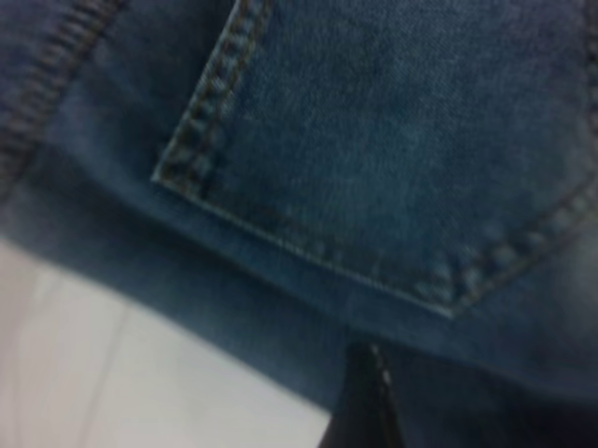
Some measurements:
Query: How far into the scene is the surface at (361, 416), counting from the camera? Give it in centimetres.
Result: about 9.3 cm
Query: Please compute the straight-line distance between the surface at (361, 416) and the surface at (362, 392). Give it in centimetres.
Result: about 0.8 cm
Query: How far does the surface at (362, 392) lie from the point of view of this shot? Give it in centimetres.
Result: about 10.1 cm
